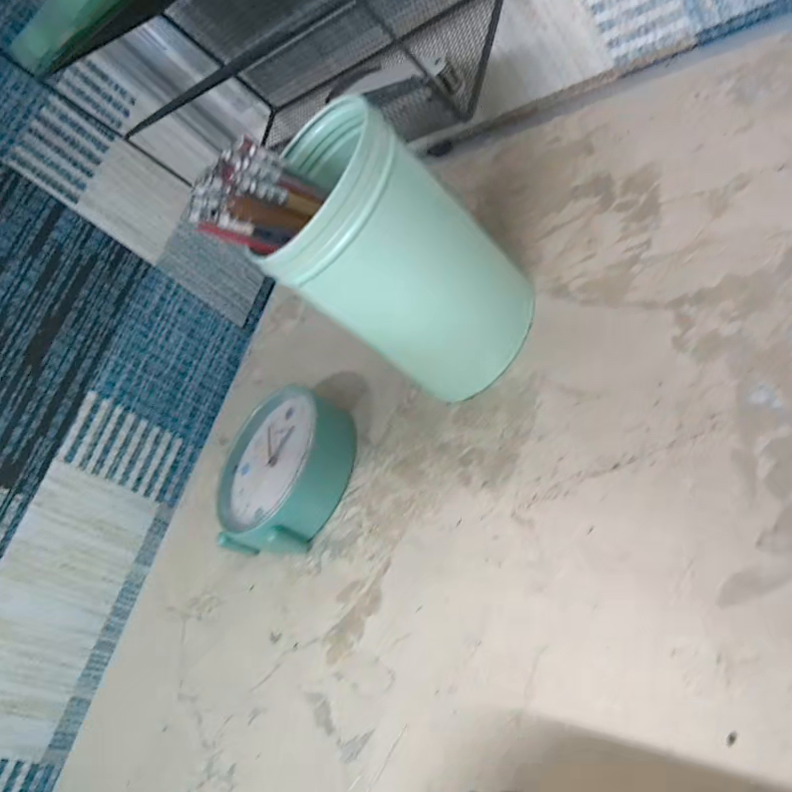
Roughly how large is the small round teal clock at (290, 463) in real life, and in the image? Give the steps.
Real size ≈ 12.0 cm
Edges: (253, 553), (318, 397)
Apparent size = √((318 - 253)² + (553 - 397)²) = 169 px
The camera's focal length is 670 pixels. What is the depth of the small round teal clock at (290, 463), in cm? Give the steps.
Distance = focal length · real size / apparent size = 670 · 12.0 / 169 = 47.6 cm
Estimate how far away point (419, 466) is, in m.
0.471
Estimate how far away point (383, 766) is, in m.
0.384
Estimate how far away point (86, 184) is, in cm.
67.1
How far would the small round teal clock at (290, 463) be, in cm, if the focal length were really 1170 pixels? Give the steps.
Distance = focal length · real size / apparent size = 1170 · 12.0 / 169 = 83.1 cm
